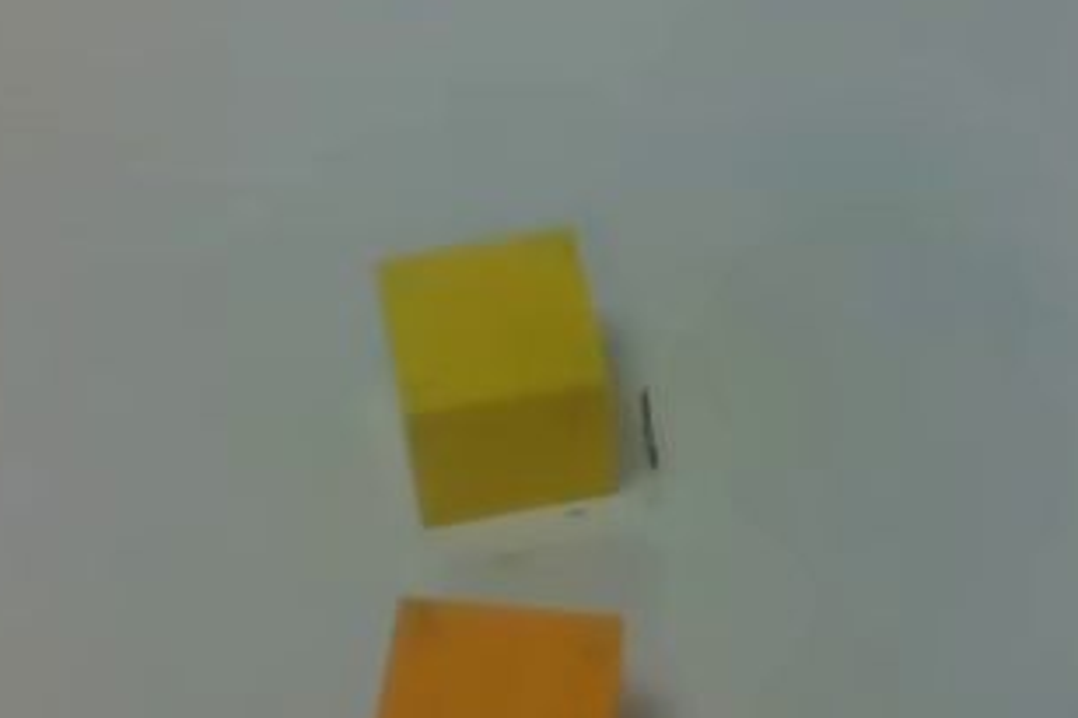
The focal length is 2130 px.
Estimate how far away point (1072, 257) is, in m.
0.483
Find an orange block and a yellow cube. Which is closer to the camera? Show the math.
Orange block: pixel (502, 702), depth ≈ 36.8 cm
Yellow cube: pixel (491, 327), depth ≈ 41.6 cm
Depths: 36.8 < 41.6
Closer to the camera: orange block
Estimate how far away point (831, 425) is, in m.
0.452
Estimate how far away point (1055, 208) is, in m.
0.493
